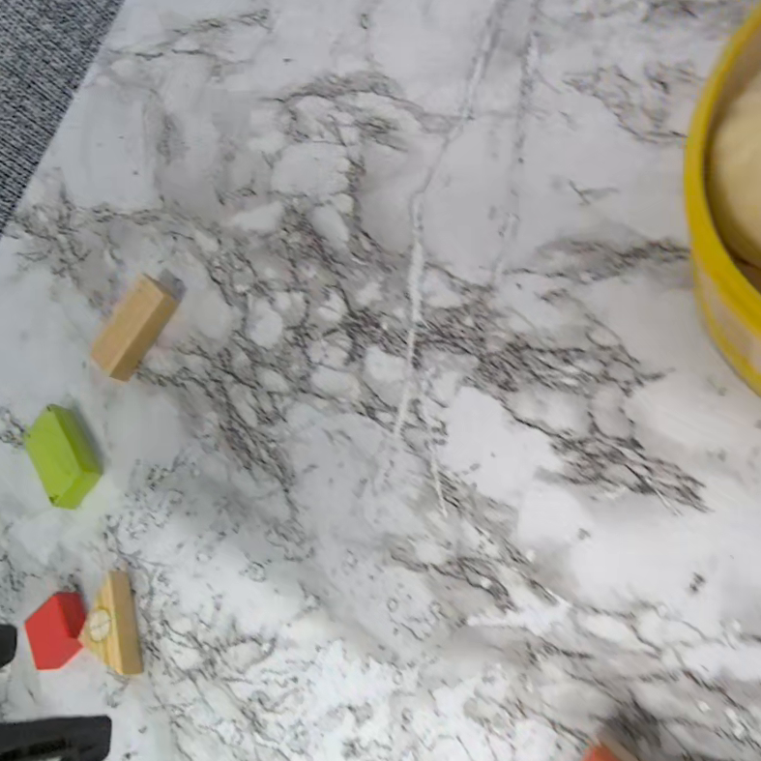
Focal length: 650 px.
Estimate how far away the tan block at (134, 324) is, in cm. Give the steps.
Physical size ≈ 6.5 cm
Opposite edges: (104, 373), (162, 281)
Apparent size = √((162 − 104)² + (373 − 281)²) = 109 px
Depth = focal length × physical size ÷ apparent size = 650 × 6.5 ÷ 109 = 38.8 cm
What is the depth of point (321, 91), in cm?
40.5
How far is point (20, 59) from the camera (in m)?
0.539
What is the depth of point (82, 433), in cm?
42.3
